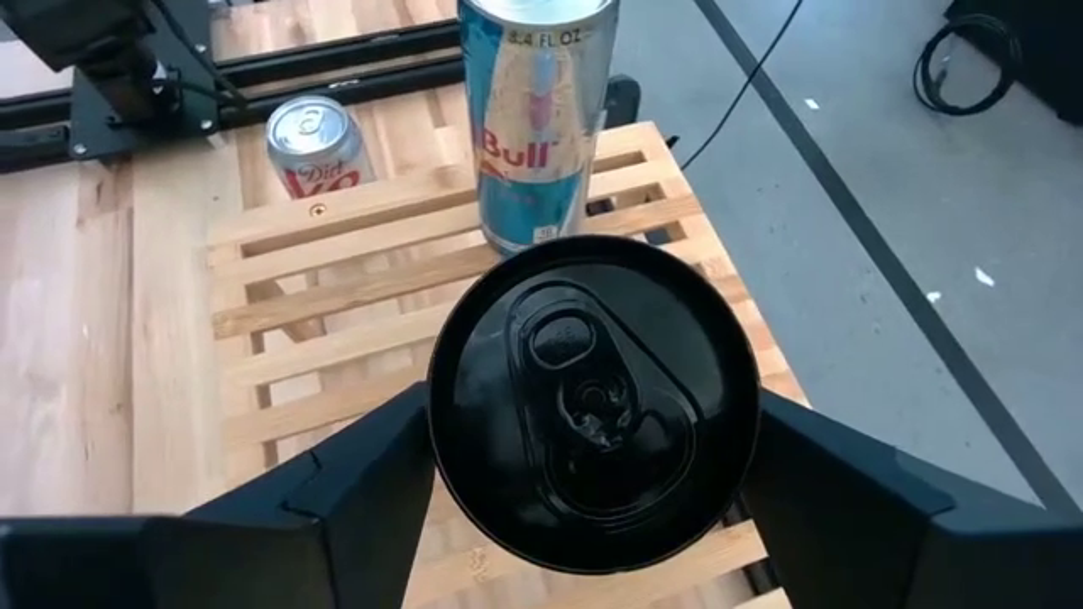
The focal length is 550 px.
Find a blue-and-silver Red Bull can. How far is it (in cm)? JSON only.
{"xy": [540, 117], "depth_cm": 19.0}
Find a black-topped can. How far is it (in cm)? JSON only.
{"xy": [591, 398], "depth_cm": 9.6}
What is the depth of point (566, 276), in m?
0.101
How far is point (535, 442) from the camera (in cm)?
9.6
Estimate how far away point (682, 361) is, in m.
0.098
